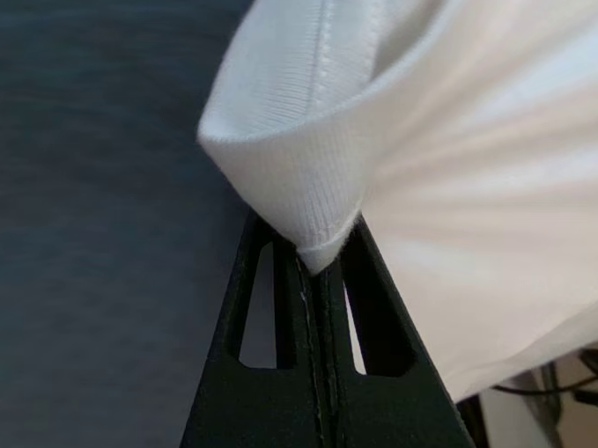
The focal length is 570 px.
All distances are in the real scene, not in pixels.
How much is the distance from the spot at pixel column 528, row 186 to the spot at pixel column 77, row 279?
12.8 cm.

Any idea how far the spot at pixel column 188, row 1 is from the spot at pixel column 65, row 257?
6.5 cm.

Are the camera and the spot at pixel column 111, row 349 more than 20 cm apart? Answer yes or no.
No.

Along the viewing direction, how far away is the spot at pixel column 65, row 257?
12.8 cm.

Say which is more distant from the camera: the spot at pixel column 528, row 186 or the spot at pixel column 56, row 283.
The spot at pixel column 528, row 186.

